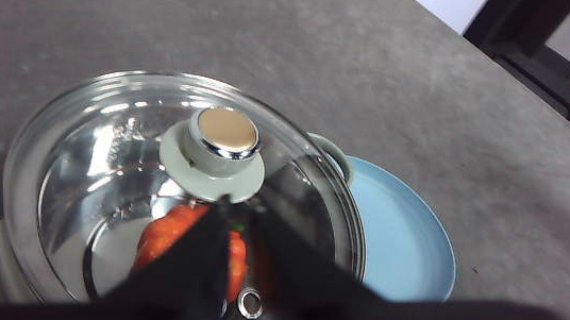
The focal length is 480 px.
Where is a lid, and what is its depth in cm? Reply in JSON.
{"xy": [109, 156], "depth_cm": 37.8}
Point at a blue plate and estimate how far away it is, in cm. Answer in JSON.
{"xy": [408, 250], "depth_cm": 52.5}
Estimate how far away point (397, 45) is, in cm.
90.4
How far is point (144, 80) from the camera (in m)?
0.39
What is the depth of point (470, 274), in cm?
53.5
